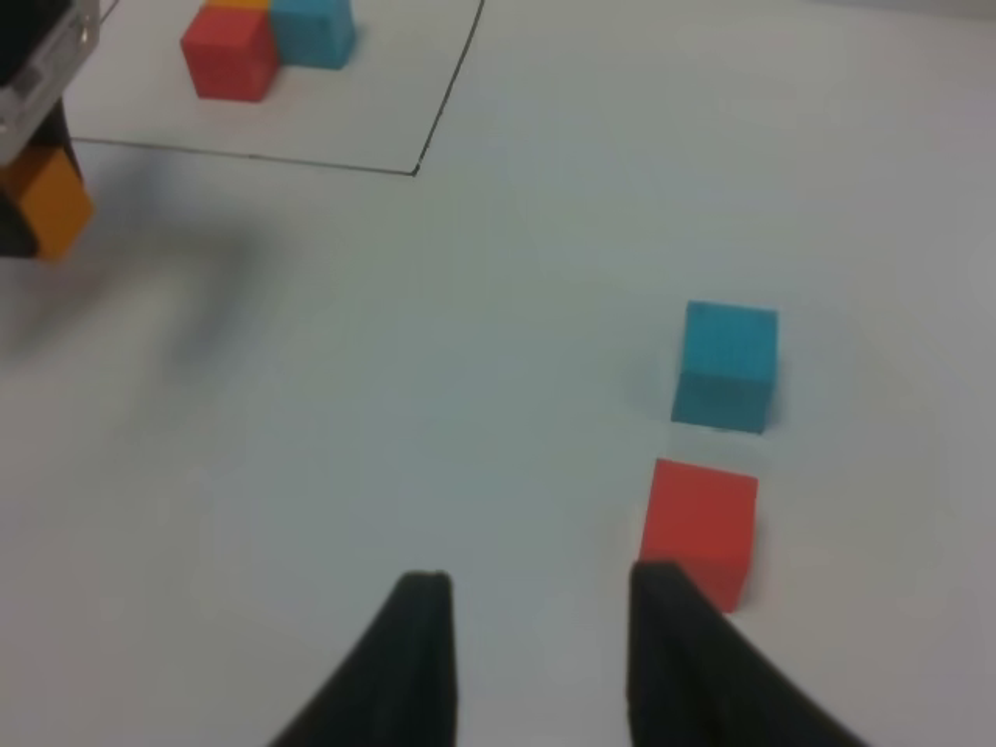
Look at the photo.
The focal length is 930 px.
The along-axis distance from the fingertips to the blue cube at pixel x=732, y=341 works out to 286 millimetres.
Compared with the jaws, the blue cube at pixel x=732, y=341 is off to the right.
